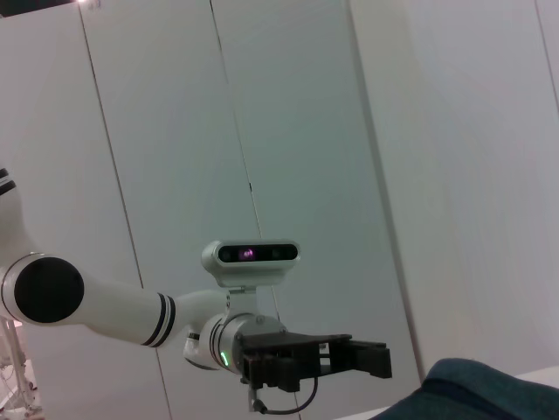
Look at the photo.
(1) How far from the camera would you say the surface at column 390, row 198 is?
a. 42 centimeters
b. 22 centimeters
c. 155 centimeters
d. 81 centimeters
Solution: c.
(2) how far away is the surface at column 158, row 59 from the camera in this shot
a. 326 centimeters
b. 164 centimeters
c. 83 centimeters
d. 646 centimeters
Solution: b.
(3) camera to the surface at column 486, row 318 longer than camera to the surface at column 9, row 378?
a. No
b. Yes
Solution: a.
